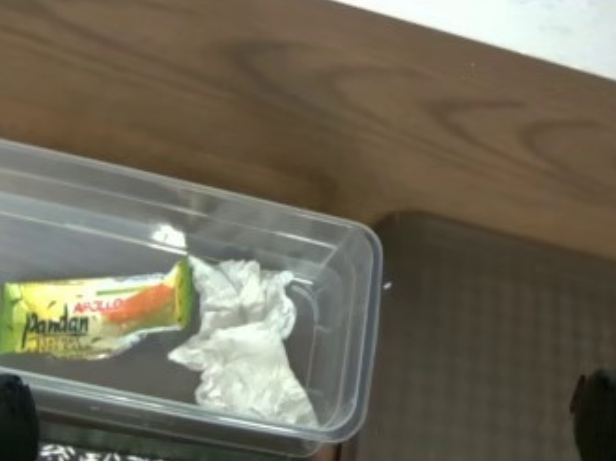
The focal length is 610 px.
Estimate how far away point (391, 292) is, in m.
0.483
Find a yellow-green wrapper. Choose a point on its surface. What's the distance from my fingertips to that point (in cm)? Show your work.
Where the fingertips would meet: at (294, 403), depth ≈ 9.5 cm
Yellow-green wrapper: at (96, 316), depth ≈ 41.7 cm
Forward = object depth − fingertip depth = 41.7 − 9.5 = 32.2 cm
Right of the fingertips ≈ -14.0 cm
Down from the fingertips ≈ 5.4 cm
Straight-line distance = √(forward² + right² + down²) = √(32.2² + (-14.0)² + 5.4²) = 35.5 cm
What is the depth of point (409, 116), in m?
0.572
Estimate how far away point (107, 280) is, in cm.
42.5
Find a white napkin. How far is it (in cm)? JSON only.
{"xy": [239, 342], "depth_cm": 40.0}
